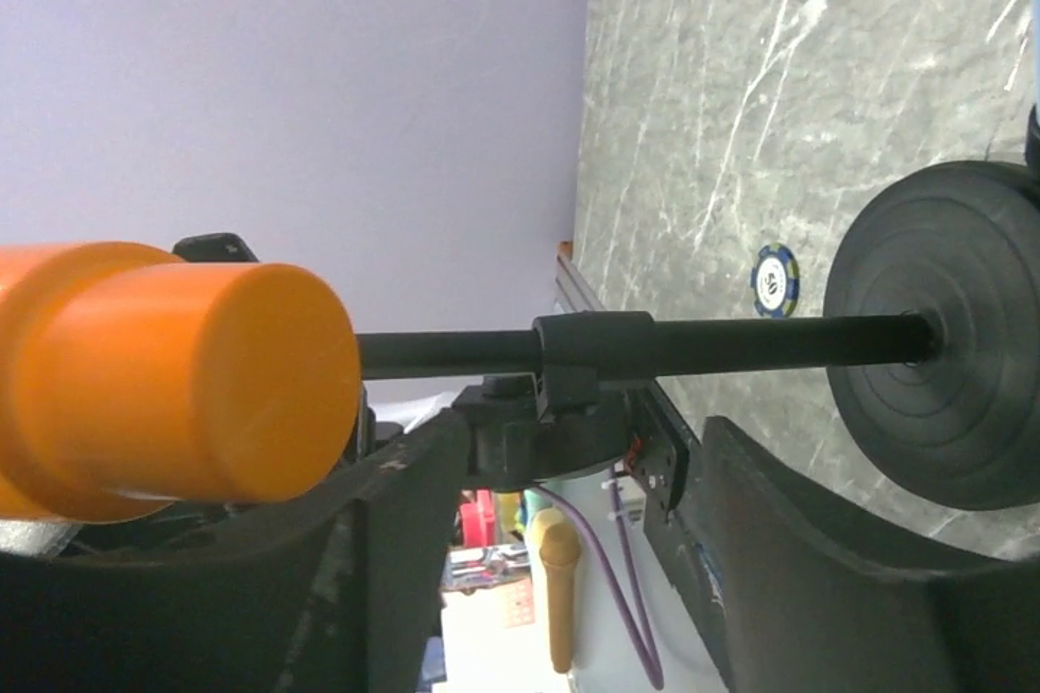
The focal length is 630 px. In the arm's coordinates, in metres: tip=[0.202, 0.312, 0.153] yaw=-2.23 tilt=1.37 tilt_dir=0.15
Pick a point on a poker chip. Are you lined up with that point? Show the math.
Poker chip: at (777, 268)
Spot straight below the gripper: (1006, 392)
Gap right in the image ≈ -0.143 m
Gap up in the image ≈ 0.034 m
Image right, in the arm's axes = (cos(yaw), sin(yaw)) = (cos(-2.23), sin(-2.23)) = (-0.612, -0.790)
Image up, in the arm's axes = (-sin(yaw), cos(yaw)) = (0.790, -0.612)
Move = gap right × image right + gap up × image up = -0.143 × (-0.612, -0.790) + 0.034 × (0.790, -0.612) = (0.114, 0.092) m
Goal = tip + move = (0.202, 0.312) + (0.114, 0.092) = (0.316, 0.404) m
Distance to move = √(0.114² + 0.092²) = 0.146 m
Lined up (within 0.02 m)? 0.146 ≥ 0.02, so no
